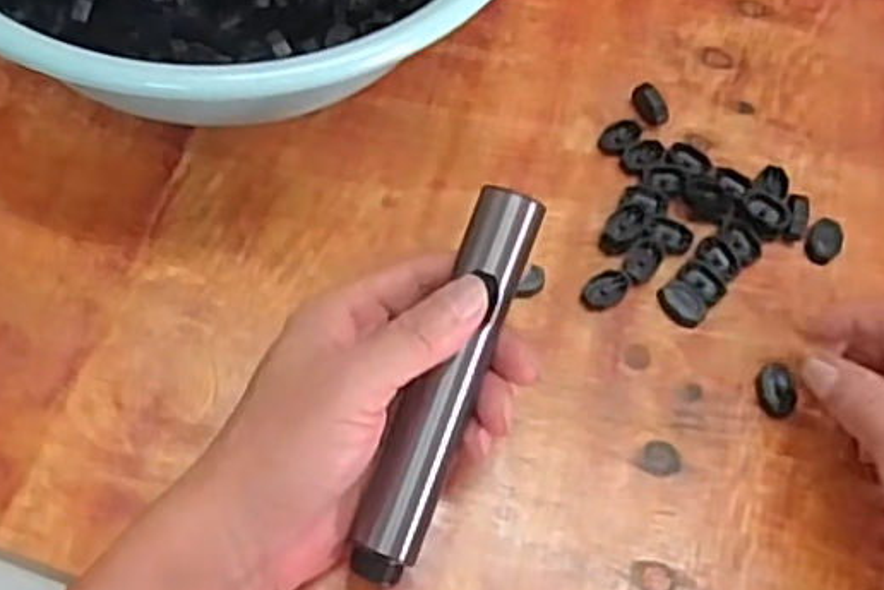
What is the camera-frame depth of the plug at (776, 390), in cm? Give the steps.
Opposite edges: (775, 361), (775, 419)
Physical size across the line of sight ≈ 2.5 cm
Size in pixels = 419 − 361 = 58 px
Focal length ≈ 990 px
Distance from the camera = focal length × physical size ÷ size in pixels = 990 × 2.5 ÷ 58 = 42.7 cm
